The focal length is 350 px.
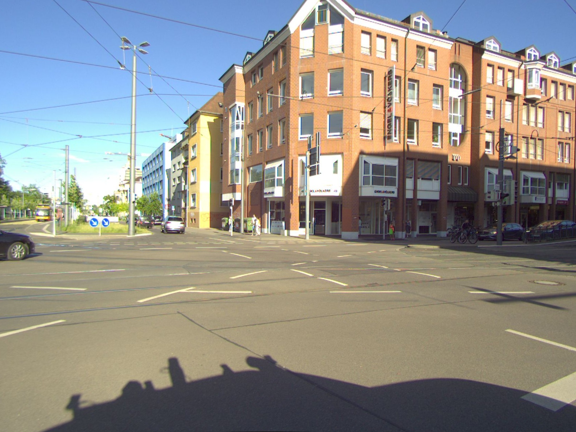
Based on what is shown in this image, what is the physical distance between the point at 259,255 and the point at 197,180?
36.7 meters

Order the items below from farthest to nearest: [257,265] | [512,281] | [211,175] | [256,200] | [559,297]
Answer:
[211,175]
[256,200]
[257,265]
[512,281]
[559,297]

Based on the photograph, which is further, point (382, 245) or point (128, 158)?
point (128, 158)

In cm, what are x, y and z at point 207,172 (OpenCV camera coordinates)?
(-1091, -562, 4741)

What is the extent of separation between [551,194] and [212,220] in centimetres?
3985

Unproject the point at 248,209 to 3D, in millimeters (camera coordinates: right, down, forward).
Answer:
(-4183, -667, 36664)

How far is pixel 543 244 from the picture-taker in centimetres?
1944

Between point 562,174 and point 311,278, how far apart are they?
45.4 metres

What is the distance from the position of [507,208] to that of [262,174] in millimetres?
24965

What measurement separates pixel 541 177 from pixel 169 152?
207 feet

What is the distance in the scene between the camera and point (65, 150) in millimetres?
35433

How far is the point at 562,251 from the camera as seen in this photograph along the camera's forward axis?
617 inches

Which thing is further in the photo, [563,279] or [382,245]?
[382,245]

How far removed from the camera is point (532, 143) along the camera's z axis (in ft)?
127

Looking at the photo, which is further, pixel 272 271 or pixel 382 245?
pixel 382 245

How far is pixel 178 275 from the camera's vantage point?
28.4 ft

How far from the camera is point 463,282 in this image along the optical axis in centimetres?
826

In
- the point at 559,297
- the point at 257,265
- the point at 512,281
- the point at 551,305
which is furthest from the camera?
the point at 257,265

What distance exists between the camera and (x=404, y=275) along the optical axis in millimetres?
9011

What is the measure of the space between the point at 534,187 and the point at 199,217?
38.4 meters

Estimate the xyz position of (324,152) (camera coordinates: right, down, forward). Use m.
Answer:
(2.96, -4.97, 29.06)

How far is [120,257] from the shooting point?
1163cm

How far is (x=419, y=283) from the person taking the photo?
797cm
